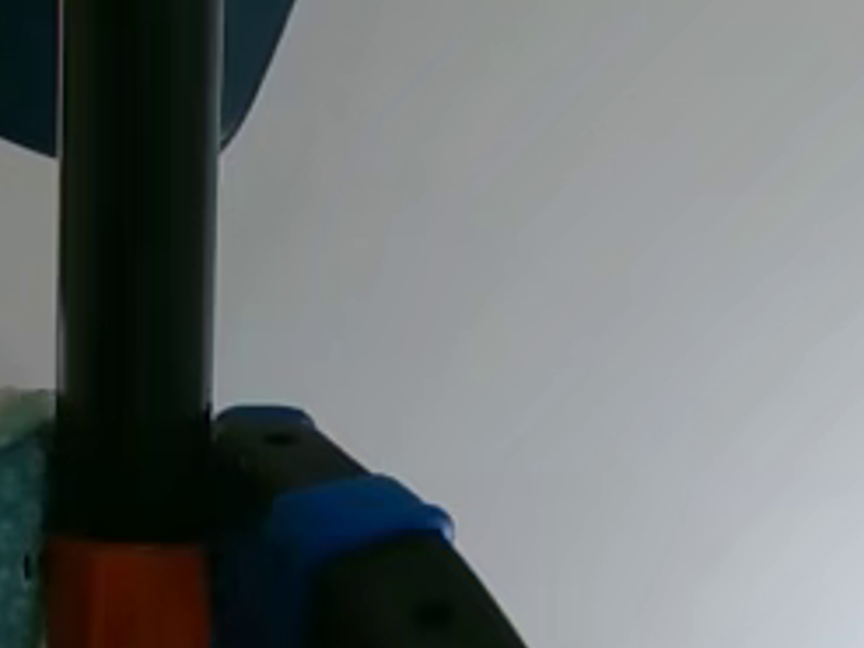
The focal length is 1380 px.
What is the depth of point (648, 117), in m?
1.222
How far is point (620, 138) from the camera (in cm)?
124.2
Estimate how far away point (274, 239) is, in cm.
143.3
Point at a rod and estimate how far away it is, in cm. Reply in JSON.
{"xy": [134, 33], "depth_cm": 10.6}
